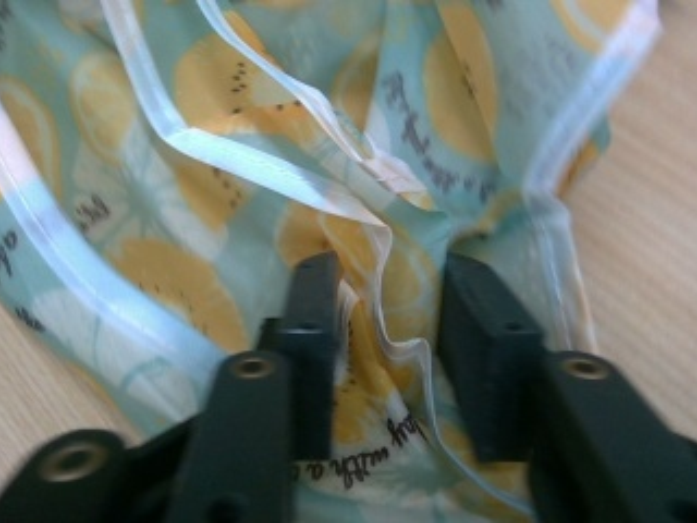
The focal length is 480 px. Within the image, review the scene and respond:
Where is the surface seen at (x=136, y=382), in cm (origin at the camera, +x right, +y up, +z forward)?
(-4.0, -2.3, 8.8)

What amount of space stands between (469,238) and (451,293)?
0.85 inches

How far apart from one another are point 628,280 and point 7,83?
0.587 feet

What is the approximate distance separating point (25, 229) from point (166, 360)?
0.133 feet

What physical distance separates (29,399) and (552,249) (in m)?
0.123

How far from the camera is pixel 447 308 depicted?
9.1 centimetres

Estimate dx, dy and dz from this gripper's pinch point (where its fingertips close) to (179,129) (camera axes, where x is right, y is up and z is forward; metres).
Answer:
(-0.052, 0.041, 0.010)

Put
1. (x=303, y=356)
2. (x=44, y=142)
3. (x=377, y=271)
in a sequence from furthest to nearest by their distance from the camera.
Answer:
1. (x=44, y=142)
2. (x=377, y=271)
3. (x=303, y=356)

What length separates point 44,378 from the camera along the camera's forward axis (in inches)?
4.30

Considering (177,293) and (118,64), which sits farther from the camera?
(118,64)

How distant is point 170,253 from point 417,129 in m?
0.065

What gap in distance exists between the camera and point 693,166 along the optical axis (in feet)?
0.490

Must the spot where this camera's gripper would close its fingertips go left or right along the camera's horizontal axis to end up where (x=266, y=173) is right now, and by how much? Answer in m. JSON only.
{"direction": "left", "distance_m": 0.028}

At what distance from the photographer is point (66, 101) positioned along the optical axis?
0.414 feet

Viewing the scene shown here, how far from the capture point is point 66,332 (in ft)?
0.297

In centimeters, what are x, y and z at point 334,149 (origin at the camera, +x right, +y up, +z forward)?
(-0.3, 2.7, 11.6)

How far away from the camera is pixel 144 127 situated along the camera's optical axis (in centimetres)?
12.2

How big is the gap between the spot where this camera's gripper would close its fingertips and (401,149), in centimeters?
3.5

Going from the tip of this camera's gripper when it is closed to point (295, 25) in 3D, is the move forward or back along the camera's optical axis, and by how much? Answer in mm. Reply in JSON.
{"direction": "forward", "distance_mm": 28}

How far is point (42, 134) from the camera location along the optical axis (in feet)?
0.402

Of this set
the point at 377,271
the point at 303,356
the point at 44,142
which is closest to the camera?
the point at 303,356

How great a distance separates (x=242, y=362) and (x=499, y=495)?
5.2 cm

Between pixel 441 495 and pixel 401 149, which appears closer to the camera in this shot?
pixel 441 495

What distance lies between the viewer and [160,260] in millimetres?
107

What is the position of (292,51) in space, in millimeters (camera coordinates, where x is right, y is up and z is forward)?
(-16, 62, 140)

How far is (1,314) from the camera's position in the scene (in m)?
0.114

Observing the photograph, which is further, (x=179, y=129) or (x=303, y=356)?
(x=179, y=129)
